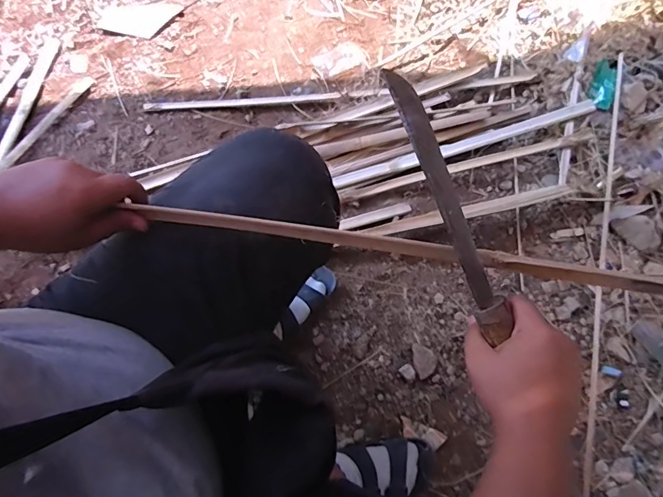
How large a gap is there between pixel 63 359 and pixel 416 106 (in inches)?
13.19

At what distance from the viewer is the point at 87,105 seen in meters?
0.968

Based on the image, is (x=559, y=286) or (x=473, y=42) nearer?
(x=559, y=286)

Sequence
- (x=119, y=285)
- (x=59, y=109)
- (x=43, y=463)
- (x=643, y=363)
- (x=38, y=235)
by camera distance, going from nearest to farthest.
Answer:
(x=43, y=463) → (x=38, y=235) → (x=119, y=285) → (x=643, y=363) → (x=59, y=109)

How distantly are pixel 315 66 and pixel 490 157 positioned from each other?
46.5 centimetres

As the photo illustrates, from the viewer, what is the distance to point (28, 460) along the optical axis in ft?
0.777

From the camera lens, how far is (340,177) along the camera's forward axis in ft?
2.926

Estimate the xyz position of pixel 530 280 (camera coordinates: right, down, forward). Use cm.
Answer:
(41.0, 6.6, 85.3)

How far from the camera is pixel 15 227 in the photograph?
0.372m

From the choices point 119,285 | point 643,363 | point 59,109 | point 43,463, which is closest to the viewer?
point 43,463

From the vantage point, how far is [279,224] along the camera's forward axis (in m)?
0.408

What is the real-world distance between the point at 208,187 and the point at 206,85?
2.194 feet

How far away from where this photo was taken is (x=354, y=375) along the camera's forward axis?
785 millimetres

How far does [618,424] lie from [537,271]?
0.575 meters

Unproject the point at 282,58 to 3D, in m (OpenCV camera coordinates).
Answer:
(-0.115, -0.456, 1.037)

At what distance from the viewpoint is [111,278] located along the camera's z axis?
441 millimetres

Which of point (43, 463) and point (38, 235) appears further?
point (38, 235)

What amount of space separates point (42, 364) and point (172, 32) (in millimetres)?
992

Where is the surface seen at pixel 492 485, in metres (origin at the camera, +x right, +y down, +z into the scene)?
(0.120, 0.177, 0.305)

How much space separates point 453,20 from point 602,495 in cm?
106.1

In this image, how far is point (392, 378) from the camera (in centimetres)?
78.0

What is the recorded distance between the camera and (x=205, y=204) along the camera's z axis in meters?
0.431

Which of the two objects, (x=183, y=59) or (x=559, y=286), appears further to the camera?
(x=183, y=59)
